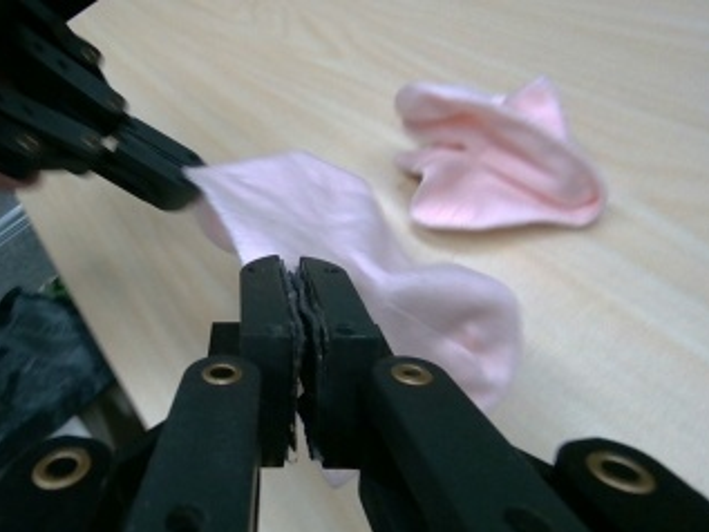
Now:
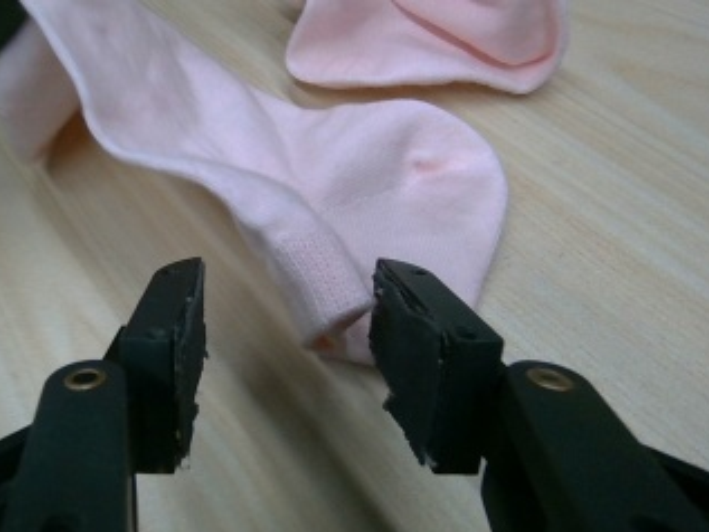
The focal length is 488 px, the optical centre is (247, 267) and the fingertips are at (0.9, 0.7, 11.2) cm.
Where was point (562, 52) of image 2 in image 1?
[605, 197]
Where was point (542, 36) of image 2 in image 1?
[589, 189]
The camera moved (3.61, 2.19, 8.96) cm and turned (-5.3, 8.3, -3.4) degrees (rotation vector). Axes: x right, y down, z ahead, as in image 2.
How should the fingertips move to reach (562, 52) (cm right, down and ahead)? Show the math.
In image 1: (605, 197)
Lens distortion: small
With the camera's turn undone = (605, 197) rotated by (5.3, -8.3, 3.4) degrees = (515, 176)
Disparity in y = 176 - 52 = 124 px
Pixels from centre = 176 - 267 = -91 px
Depth = (focal length * move down - pixels from centre * move ahead) / disparity = (488 * 2.19 - (-91) * 8.96) / 124 = (1068.72 - (-815.36)) / 124 = 1884.08 / 124 = 15.2 cm
Right of the camera = (x - centre x) * depth / focal length = (562 - 247) * 15.2 / 488 = 9.8 cm
Down from the camera = (y - centre y) * depth / focal length = (52 - 267) * 15.2 / 488 = -6.7 cm
Offset = (right, down, depth) - fingertips = (9.8, -6.7, 15.2) - (0.9, 0.7, 11.2) = (8.9, -7.4, 4.0) cm
Would closing now pinch that exact spot? no
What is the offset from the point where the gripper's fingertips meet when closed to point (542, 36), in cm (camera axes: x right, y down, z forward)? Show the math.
In image 1: (589, 189)
Lens distortion: small
With the camera's turn undone = (589, 189) rotated by (5.3, -8.3, 3.4) degrees = (502, 168)
Disparity in y = 168 - 36 = 132 px
Pixels from centre = 168 - 267 = -99 px
Depth = (focal length * move down - pixels from centre * move ahead) / disparity = (488 * 2.19 - (-99) * 8.96) / 132 = (1068.72 - (-887.04)) / 132 = 1955.76 / 132 = 14.8 cm
Right of the camera: about 9.1 cm
Down from the camera: about -7.1 cm
Offset = (right, down, depth) - fingertips = (9.1, -7.1, 14.8) - (0.9, 0.7, 11.2) = (8.2, -7.8, 3.6) cm
Would closing now pinch that exact spot? no
